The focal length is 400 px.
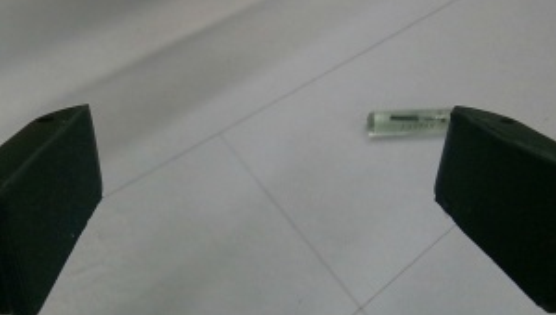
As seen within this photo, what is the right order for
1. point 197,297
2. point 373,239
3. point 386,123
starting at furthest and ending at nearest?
1. point 386,123
2. point 373,239
3. point 197,297

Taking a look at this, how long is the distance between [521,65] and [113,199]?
0.728 feet

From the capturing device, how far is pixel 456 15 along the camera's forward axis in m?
0.245

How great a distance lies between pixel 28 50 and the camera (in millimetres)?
189

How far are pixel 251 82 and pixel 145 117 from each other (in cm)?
5.4

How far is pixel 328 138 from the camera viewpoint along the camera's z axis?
18.8 cm

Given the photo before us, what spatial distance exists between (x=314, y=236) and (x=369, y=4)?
5.81 inches

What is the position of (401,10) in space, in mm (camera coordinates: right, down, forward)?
(71, -85, 240)

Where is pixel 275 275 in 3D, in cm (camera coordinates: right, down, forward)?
(-0.1, 4.5, 15.3)

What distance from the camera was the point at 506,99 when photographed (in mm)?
216

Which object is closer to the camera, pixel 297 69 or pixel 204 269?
pixel 204 269

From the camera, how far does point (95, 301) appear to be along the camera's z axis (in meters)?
0.139

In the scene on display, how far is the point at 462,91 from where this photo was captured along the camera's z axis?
21.4cm

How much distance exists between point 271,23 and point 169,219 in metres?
0.124

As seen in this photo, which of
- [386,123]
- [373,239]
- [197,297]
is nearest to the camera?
[197,297]

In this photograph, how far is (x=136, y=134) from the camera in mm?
175

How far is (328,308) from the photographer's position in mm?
151

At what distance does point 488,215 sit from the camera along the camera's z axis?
0.086 meters

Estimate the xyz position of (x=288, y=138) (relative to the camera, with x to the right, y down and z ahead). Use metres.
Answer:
(0.004, -0.009, 0.185)

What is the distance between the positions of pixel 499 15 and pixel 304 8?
0.385ft

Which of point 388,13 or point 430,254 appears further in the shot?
point 388,13

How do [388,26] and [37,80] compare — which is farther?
[388,26]

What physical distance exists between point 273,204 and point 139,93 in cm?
8.3
